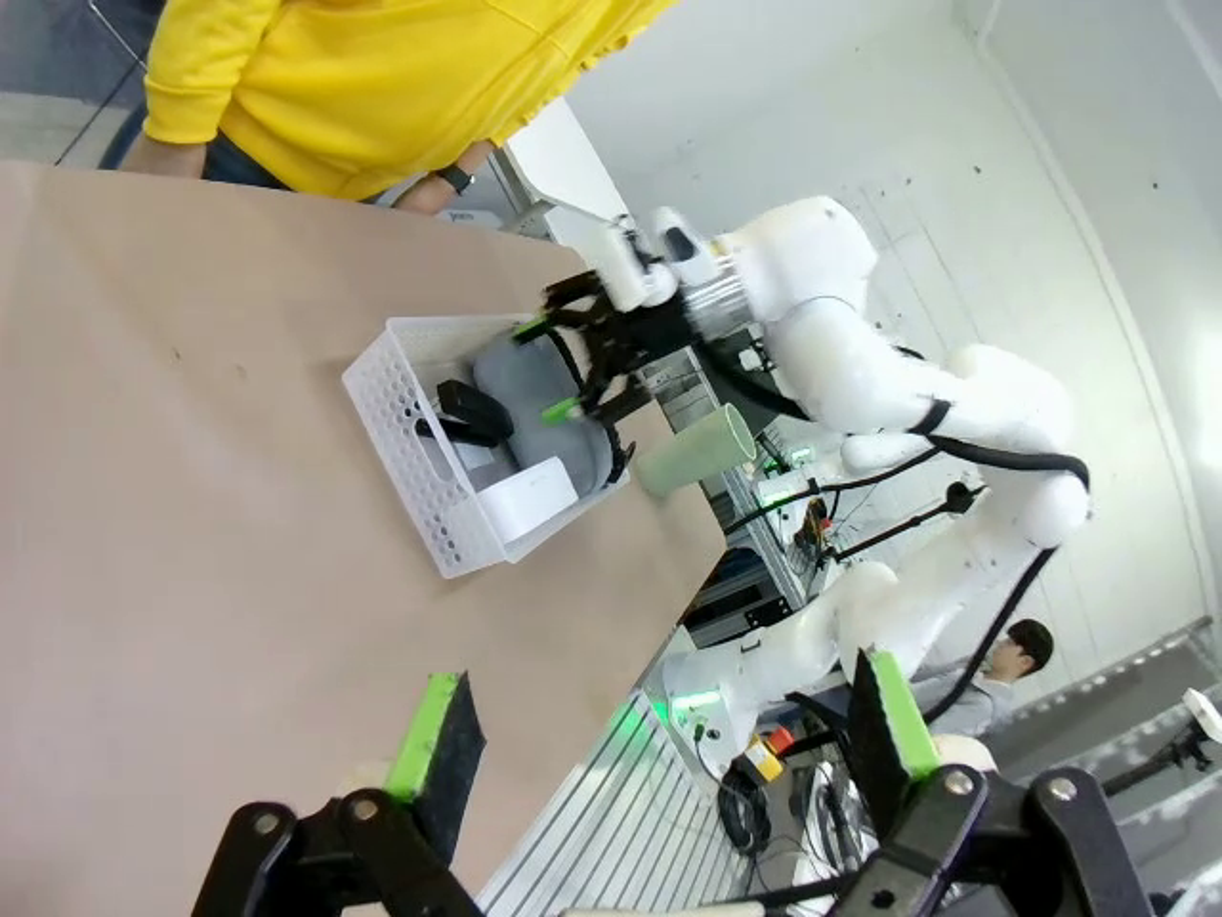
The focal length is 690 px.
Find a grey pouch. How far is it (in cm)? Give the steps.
Position in the image: (527, 377)
Edges: (502, 337), (590, 493)
Size in the image = √((590 - 502)² + (493 - 337)²) = 179 px
Real size ≈ 18.3 cm
Distance = focal length · real size / size in the image = 690 · 18.3 / 179 = 70.5 cm
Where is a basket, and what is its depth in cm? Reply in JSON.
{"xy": [392, 381], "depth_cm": 52.0}
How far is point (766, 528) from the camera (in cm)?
206.4
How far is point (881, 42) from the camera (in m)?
2.417
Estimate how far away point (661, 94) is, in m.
2.469
